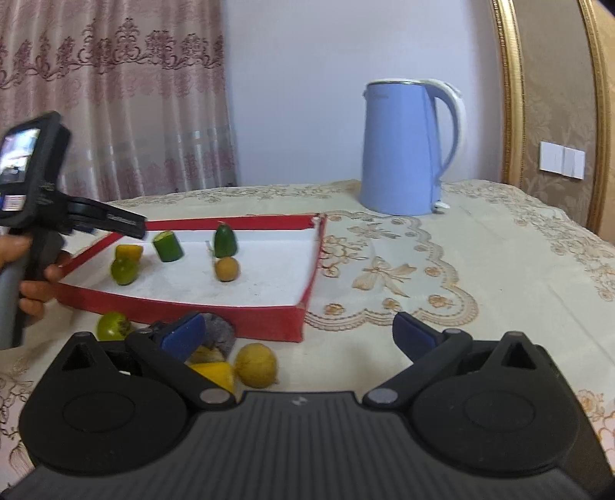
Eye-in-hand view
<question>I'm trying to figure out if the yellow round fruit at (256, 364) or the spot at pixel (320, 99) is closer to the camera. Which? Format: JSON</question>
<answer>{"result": "yellow round fruit at (256, 364)"}</answer>
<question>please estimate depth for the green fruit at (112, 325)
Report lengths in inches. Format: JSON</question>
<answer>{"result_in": 7.6}</answer>
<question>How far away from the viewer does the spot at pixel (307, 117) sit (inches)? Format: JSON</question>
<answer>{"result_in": 46.1}</answer>
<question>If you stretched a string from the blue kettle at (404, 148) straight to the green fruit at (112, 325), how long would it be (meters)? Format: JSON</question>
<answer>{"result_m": 0.455}</answer>
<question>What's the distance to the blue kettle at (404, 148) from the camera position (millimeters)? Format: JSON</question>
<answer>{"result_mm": 424}</answer>
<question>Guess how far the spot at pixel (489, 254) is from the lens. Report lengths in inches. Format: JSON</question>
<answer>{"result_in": 12.2}</answer>
